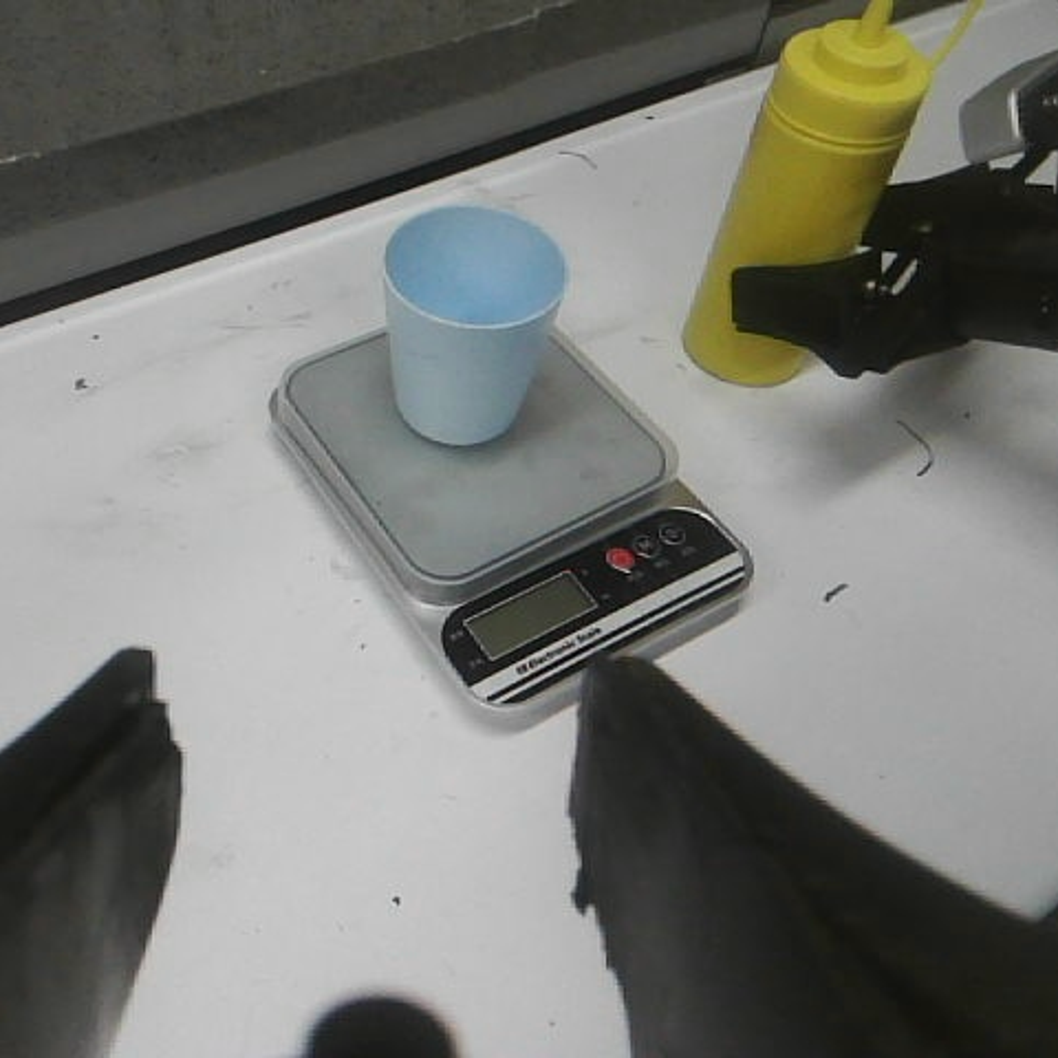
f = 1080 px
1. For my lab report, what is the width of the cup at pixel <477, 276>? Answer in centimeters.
Maybe 6 centimetres.
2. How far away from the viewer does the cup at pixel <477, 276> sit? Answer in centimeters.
Estimated at 47 centimetres.
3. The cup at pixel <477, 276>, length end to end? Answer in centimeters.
around 10 centimetres
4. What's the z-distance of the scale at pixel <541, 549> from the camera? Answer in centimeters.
It's about 45 centimetres away.
